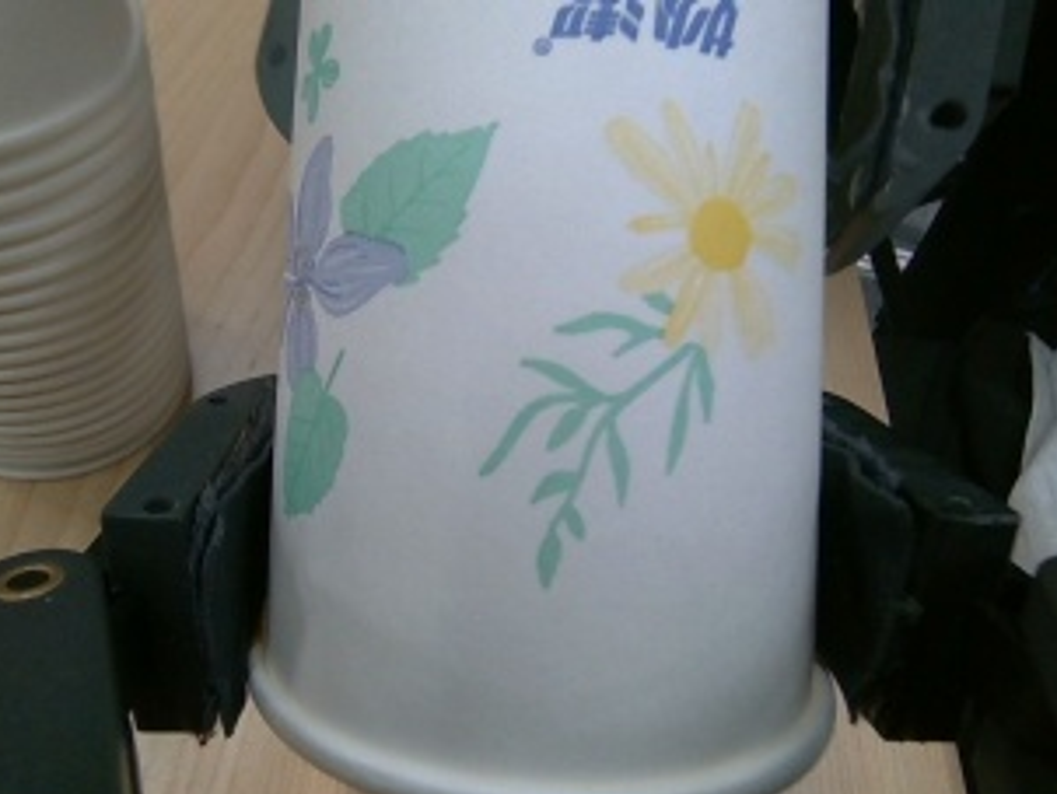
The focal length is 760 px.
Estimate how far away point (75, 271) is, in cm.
14.8
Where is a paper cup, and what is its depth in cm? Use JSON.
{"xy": [533, 655], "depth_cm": 6.3}
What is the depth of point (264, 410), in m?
0.09
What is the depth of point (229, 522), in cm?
7.5
